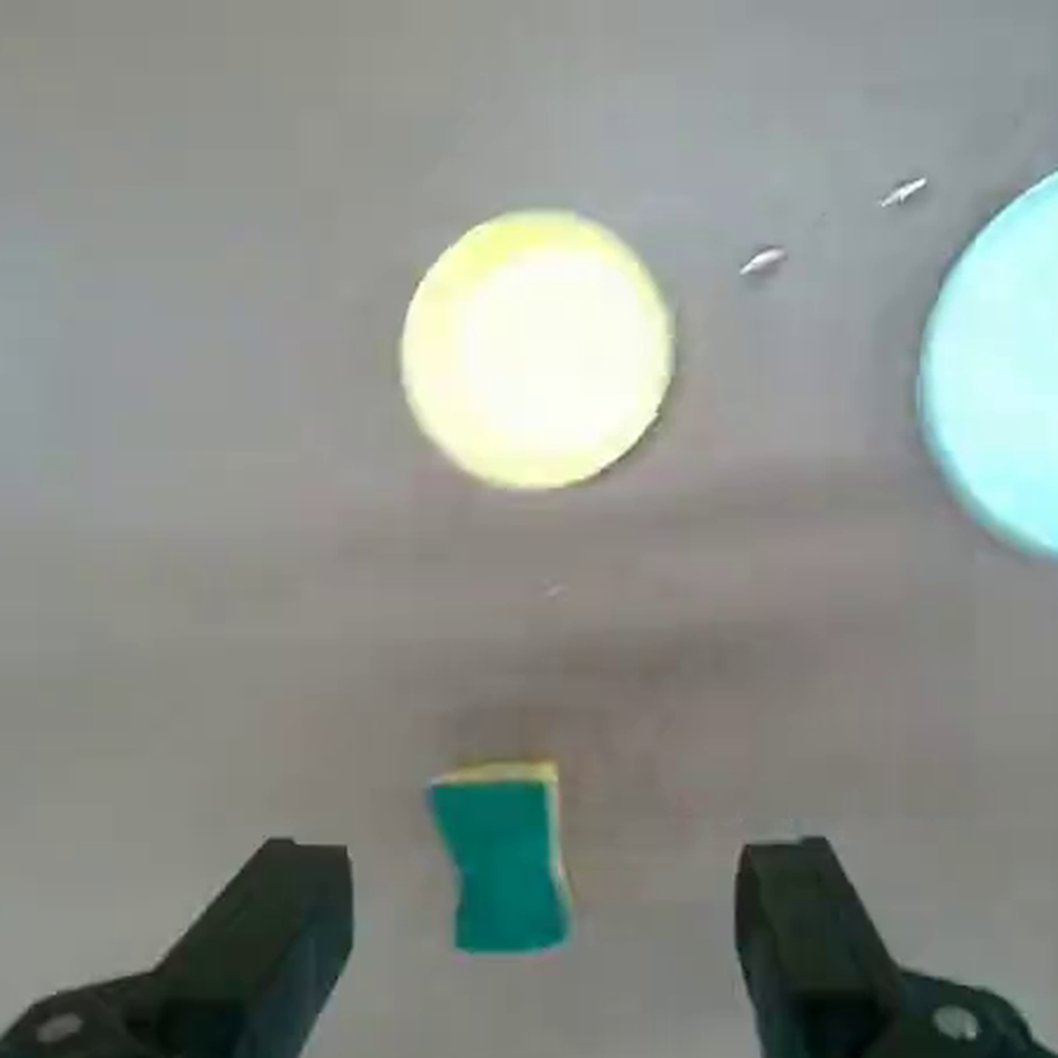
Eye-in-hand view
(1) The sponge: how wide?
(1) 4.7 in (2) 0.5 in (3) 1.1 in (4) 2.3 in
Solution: 4
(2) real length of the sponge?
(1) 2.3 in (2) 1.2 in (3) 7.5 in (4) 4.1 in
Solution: 4
